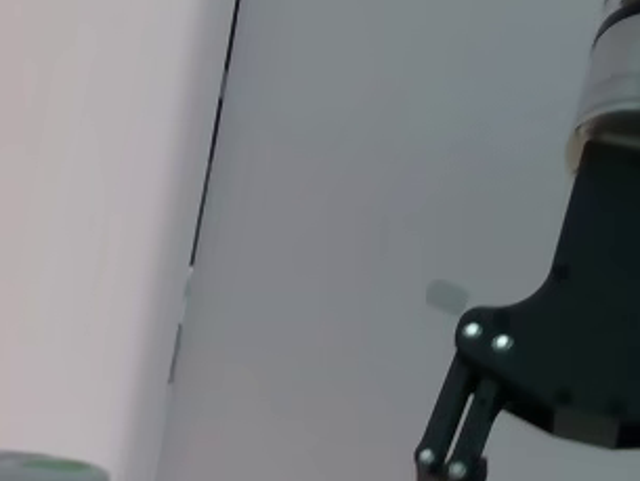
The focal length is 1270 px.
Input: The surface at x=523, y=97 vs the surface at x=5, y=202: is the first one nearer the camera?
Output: No
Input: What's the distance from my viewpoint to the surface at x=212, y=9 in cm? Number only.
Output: 97.5
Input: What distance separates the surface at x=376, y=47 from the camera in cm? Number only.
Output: 96.7
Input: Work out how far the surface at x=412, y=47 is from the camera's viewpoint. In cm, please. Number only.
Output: 95.8
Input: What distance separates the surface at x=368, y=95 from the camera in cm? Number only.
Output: 96.4
